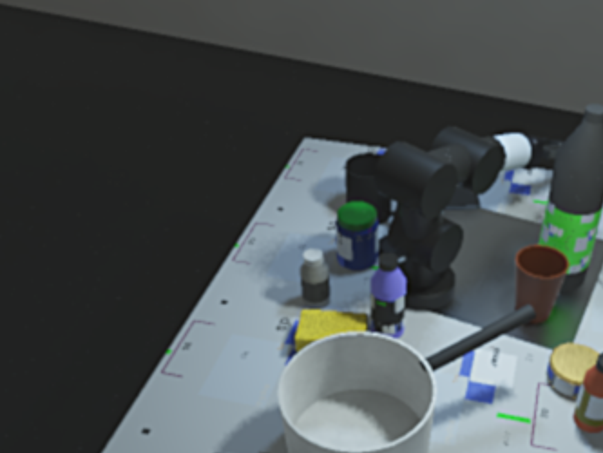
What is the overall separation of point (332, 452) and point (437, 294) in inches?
15.81

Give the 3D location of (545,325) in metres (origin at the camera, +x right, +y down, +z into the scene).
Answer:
(0.393, 0.156, 1.120)

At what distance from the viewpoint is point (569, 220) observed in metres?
1.101

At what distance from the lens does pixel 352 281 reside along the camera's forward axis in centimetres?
124.1

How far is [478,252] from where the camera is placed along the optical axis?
1.281 metres

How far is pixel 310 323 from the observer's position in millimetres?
1110

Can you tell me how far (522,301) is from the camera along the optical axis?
3.641 feet

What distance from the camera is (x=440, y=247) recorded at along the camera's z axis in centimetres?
109.7

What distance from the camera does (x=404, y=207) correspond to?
1065 millimetres

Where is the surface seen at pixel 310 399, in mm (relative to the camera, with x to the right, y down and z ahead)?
(13, 245, 1013)

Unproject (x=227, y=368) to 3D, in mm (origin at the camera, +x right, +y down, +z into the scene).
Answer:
(-111, 215, 1097)

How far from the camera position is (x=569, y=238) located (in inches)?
44.06

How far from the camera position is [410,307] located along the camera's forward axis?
116.6cm

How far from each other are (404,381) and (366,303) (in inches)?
8.94
